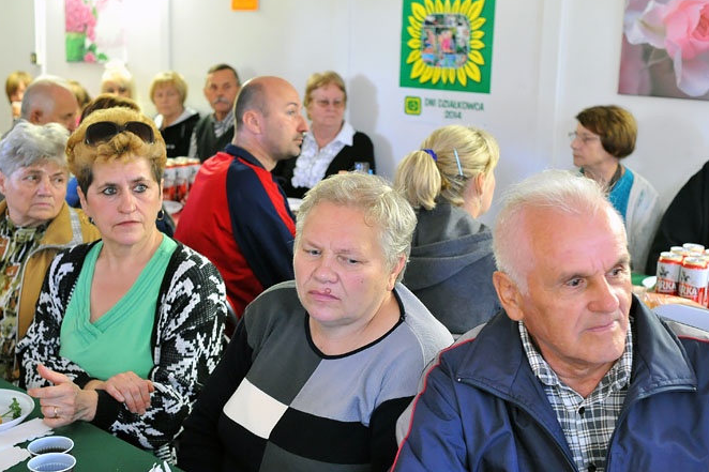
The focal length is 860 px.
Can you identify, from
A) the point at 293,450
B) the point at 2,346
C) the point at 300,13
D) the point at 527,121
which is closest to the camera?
the point at 293,450

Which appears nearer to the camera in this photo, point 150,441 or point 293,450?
point 293,450

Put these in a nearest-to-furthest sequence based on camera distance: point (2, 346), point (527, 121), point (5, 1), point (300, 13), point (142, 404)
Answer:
point (142, 404)
point (2, 346)
point (527, 121)
point (300, 13)
point (5, 1)

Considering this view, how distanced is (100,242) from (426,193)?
112cm

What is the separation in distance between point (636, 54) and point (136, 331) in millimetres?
3322

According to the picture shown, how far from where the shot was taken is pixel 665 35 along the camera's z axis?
14.9ft

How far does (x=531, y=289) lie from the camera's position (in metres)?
1.67

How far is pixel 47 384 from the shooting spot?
96.2 inches

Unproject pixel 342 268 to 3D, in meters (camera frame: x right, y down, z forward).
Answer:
(-0.03, 0.07, 1.92)

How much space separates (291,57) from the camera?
6.43m

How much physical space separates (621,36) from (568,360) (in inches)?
136

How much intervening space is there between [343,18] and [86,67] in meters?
3.26

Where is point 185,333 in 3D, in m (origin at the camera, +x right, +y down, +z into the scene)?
(-0.48, 0.27, 2.39)

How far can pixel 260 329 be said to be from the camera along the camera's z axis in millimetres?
2113

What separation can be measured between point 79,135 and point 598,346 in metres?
1.69

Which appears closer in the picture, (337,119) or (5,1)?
(337,119)

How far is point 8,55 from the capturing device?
898 cm

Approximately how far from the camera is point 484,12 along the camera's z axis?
524cm

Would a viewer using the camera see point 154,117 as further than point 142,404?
Yes

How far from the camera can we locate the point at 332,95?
583 centimetres

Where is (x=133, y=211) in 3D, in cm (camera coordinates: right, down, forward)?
(-64, -7, 246)

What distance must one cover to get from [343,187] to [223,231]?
5.49ft

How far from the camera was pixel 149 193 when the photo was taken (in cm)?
254
